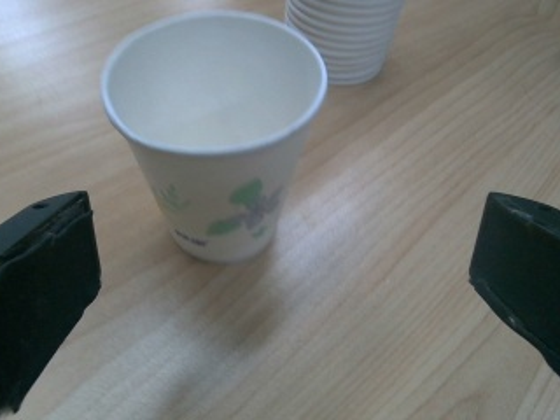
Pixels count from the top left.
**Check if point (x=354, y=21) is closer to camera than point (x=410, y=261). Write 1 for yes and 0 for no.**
0

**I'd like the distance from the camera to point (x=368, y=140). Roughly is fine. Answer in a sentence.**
The range from the camera to point (x=368, y=140) is 22 cm.

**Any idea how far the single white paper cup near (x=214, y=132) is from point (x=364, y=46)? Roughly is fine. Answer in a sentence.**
The 3D distance between the single white paper cup near (x=214, y=132) and point (x=364, y=46) comes to 12 cm.

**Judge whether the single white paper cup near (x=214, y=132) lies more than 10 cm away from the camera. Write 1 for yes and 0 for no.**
1

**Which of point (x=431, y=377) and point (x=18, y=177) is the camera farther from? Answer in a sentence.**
Of point (x=431, y=377) and point (x=18, y=177), the one farther from the camera is point (x=18, y=177).

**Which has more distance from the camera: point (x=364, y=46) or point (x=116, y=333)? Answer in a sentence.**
Given point (x=116, y=333) and point (x=364, y=46), the farther one from the lens is point (x=364, y=46).

